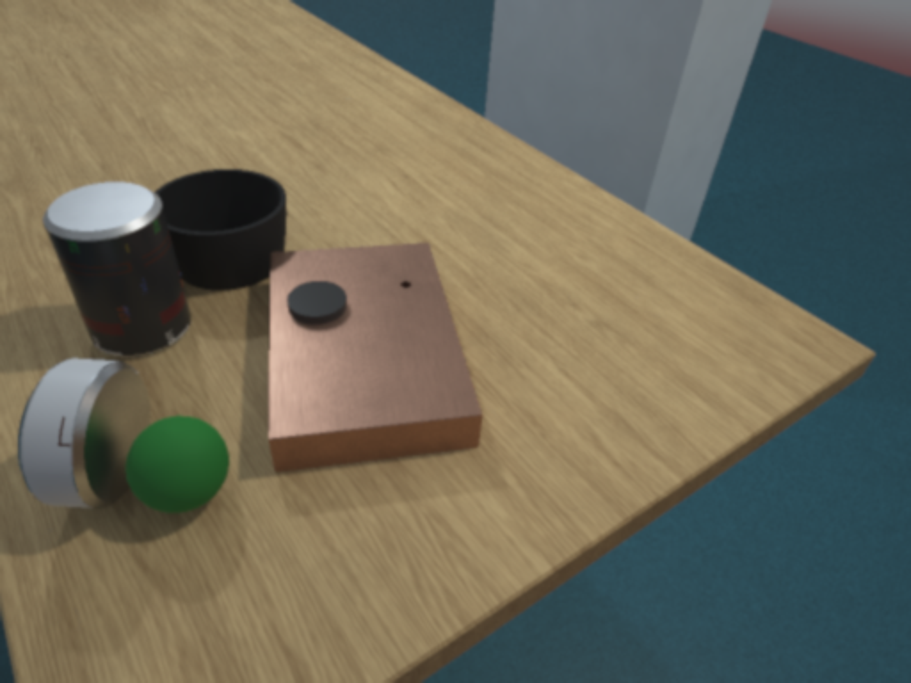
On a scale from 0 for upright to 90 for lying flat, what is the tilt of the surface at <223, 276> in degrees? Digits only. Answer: 10
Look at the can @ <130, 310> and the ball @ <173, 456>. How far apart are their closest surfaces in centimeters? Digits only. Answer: 11
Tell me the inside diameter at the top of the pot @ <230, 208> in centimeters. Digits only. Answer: 10
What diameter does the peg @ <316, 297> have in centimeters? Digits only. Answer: 4
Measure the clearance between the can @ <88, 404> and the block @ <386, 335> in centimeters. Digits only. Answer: 7
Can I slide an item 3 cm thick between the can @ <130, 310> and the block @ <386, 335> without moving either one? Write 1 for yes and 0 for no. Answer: 1
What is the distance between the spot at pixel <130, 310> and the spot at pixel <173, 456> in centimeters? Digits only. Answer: 15
